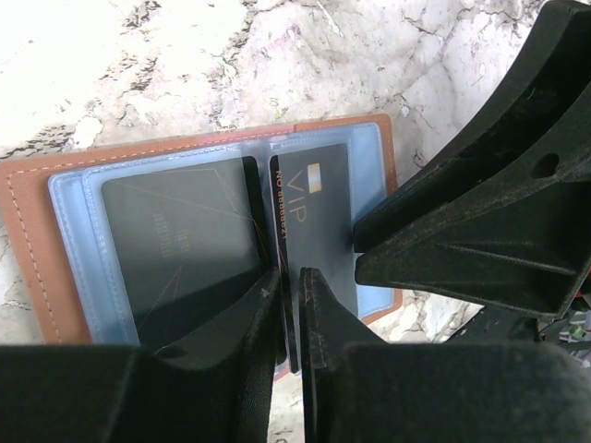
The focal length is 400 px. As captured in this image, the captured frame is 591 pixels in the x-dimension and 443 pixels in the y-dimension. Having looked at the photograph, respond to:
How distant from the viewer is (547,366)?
0.105 ft

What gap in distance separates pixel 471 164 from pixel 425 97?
74 mm

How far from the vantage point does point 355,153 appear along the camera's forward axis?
179 mm

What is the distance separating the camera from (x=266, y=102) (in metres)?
0.16

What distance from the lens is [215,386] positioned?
47 mm

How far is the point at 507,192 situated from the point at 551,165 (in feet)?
0.05

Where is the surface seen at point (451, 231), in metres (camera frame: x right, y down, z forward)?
(0.058, 0.004, 0.148)

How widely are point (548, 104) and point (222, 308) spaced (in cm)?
14.3

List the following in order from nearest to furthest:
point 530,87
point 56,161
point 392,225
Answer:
point 56,161 → point 530,87 → point 392,225

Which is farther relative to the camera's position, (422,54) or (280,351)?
(422,54)

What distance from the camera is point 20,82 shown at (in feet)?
0.36

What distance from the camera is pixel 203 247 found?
13.9 centimetres

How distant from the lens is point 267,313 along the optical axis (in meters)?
0.10

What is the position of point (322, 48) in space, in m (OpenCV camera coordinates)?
(0.012, -0.074, 0.172)

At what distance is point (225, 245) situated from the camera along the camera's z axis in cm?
14.4

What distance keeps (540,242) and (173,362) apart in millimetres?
138

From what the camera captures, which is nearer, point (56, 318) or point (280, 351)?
point (56, 318)

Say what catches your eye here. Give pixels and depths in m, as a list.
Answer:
- black card marked VIP (317, 208): 0.166 m
- greyish card (177, 240): 0.133 m
